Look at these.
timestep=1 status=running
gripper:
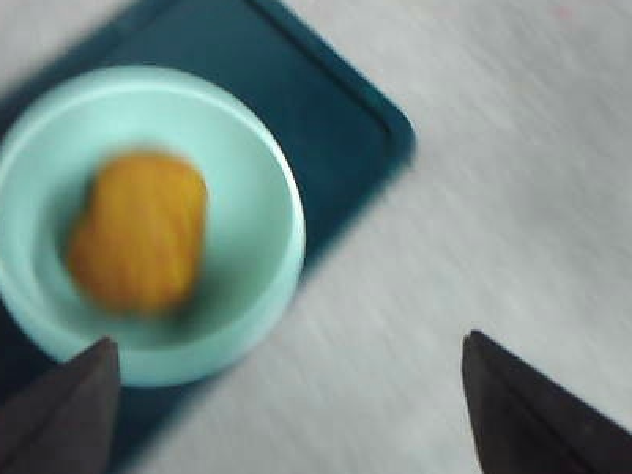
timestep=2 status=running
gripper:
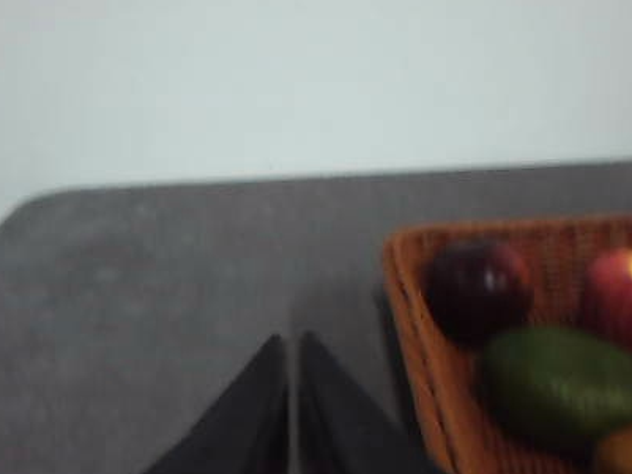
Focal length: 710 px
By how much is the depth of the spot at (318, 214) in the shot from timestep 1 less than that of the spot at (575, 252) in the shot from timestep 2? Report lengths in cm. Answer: 11.7 cm
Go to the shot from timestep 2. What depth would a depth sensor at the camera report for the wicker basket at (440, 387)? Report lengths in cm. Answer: 32.1 cm
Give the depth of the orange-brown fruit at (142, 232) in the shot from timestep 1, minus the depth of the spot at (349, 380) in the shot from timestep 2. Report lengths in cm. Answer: 18.9 cm
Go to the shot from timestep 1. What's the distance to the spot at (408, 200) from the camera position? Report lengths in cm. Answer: 37.4 cm
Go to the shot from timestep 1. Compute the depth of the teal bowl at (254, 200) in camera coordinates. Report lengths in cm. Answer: 31.6 cm
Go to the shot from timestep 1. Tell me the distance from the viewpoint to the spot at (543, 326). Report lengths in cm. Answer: 36.9 cm
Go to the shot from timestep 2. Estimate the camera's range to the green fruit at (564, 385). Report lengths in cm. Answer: 33.3 cm
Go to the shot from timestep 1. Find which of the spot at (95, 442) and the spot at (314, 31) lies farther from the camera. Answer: the spot at (314, 31)
